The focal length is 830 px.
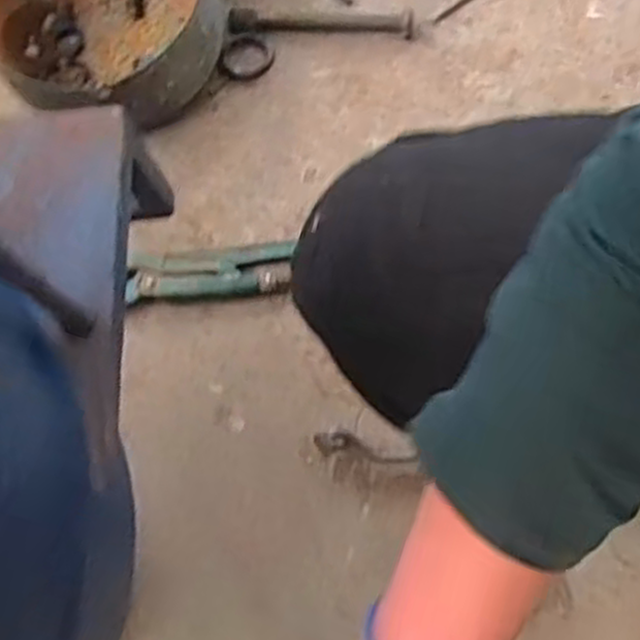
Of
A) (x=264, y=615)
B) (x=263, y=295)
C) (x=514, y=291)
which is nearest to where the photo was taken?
(x=514, y=291)

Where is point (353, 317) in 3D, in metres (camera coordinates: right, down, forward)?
(0.019, -0.002, 0.451)

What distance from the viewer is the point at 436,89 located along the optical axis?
928 millimetres

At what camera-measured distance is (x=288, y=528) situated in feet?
2.690

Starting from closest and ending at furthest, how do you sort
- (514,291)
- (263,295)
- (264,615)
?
1. (514,291)
2. (264,615)
3. (263,295)

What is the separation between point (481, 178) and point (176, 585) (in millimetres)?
551

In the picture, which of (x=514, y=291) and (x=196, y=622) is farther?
(x=196, y=622)

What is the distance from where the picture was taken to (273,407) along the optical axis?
0.848 meters

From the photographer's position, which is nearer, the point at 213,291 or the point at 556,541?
the point at 556,541

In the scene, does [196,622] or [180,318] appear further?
[180,318]

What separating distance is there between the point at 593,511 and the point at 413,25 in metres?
0.735

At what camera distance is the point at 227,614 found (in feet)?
2.622

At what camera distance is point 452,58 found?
0.938 m

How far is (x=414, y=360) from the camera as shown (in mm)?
443

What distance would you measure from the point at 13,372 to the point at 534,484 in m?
0.241

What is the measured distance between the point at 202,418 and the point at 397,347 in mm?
451

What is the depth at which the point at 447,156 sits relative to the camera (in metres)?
0.440

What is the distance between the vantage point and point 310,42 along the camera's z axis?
966 mm

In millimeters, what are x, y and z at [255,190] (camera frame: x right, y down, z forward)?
(-69, -145, 925)

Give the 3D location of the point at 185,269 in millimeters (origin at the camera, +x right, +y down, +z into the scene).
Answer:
(-138, -54, 888)

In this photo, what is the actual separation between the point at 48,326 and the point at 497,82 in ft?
2.091

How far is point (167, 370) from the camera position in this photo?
34.43 inches

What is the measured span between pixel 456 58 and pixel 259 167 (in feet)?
0.861
